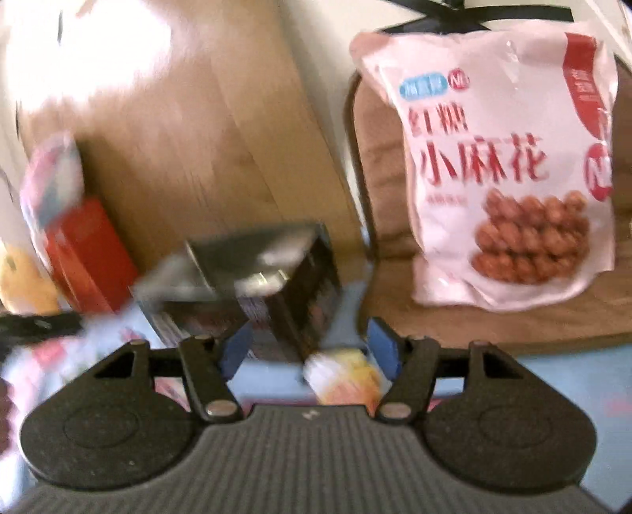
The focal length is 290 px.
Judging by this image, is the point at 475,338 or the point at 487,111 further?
the point at 475,338

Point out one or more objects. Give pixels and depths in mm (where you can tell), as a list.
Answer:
- small clear-wrapped snack (343, 379)
- brown chair (493, 324): 190 mm
- yellow plush (23, 285)

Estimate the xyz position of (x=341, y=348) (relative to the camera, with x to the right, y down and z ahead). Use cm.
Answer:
(2.9, 8.1, 23.9)

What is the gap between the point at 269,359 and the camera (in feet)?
0.79

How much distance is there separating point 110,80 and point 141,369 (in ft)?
1.39

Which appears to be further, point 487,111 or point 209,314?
point 209,314

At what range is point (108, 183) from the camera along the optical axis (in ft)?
1.33

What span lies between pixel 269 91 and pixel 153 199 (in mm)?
250

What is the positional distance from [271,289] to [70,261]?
1.332 feet

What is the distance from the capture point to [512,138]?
0.14 metres

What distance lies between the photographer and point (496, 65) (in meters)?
0.13

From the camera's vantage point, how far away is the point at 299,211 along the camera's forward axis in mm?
343

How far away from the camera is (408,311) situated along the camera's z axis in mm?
242

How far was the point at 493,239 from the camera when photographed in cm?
17.8

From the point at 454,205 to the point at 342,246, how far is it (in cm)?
17.7

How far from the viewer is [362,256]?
34.3 centimetres

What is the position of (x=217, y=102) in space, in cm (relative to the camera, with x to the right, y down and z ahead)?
(-9.6, -16.1, 27.5)

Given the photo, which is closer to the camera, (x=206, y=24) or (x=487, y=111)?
(x=487, y=111)
